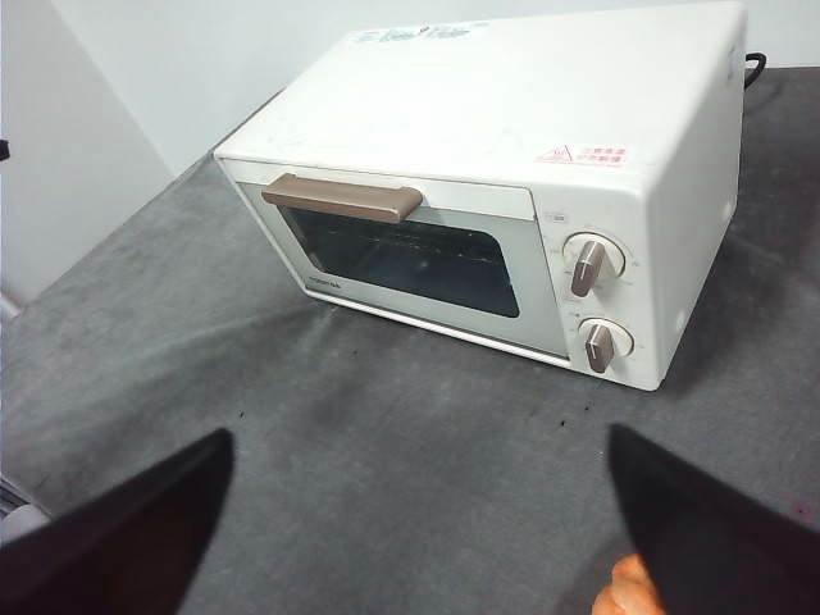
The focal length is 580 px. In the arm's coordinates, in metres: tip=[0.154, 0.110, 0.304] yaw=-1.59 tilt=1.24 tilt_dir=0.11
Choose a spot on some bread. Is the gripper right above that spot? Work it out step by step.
Bread: at (631, 591)
Where the gripper would land: below the image
Offset right in the image ≈ 0.035 m
Offset up in the image ≈ 0.060 m
Image right, in the arm's axes = (cos(yaw), sin(yaw)) = (cos(-1.59), sin(-1.59)) = (-0.019, -1.000)
Image up, in the arm's axes = (-sin(yaw), cos(yaw)) = (1.000, -0.019)
Move = offset right · image right + offset up · image up = 0.035 · (-0.019, -1.000) + 0.060 · (1.000, -0.019) = (0.059, -0.036) m
Goal = tip + move = (0.154, 0.110) + (0.059, -0.036) = (0.213, 0.074) m
Length of the move = √(0.059² + (-0.036)²) = 0.069 m
Lined up (within 0.02 m)? 0.069 ≥ 0.02, so no
